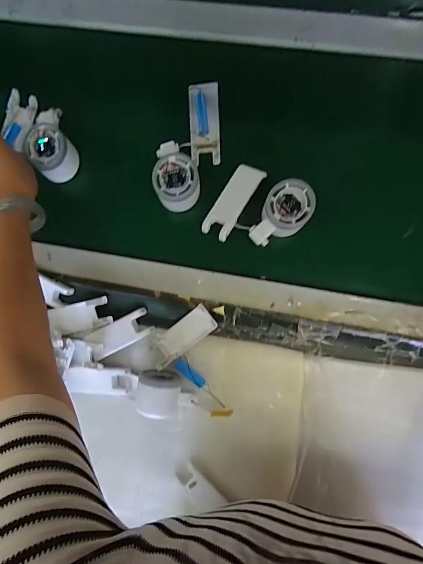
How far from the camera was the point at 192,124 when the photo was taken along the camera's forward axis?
1.614 ft

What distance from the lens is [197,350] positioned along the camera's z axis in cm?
44.7

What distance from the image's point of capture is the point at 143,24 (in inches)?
20.04

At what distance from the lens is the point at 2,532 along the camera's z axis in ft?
0.493

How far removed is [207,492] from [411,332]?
0.354m

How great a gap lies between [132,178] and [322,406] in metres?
0.440

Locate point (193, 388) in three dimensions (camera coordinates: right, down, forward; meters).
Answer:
(-0.026, 0.151, 0.432)

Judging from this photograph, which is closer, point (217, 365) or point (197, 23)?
point (217, 365)

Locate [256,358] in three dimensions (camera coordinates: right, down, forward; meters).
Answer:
(0.064, 0.113, 0.456)

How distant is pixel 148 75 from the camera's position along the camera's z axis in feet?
1.700

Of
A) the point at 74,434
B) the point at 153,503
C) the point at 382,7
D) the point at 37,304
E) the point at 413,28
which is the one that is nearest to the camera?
the point at 74,434

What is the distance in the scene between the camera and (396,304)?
45.7 centimetres

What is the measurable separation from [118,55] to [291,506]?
2.016ft

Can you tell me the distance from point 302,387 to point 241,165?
1.030 ft

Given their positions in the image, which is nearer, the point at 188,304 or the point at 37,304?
the point at 37,304

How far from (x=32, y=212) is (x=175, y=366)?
0.886 feet

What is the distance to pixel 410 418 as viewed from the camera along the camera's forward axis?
1.449 feet

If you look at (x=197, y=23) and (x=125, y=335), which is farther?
(x=197, y=23)

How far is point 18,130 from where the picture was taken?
0.490m

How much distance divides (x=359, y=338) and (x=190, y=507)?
33.5 cm

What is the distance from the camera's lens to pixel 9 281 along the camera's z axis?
299 mm

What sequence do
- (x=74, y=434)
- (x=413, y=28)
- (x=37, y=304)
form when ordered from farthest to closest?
(x=413, y=28) > (x=37, y=304) > (x=74, y=434)

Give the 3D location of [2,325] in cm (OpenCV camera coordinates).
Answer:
(-19.0, 4.1, 27.7)
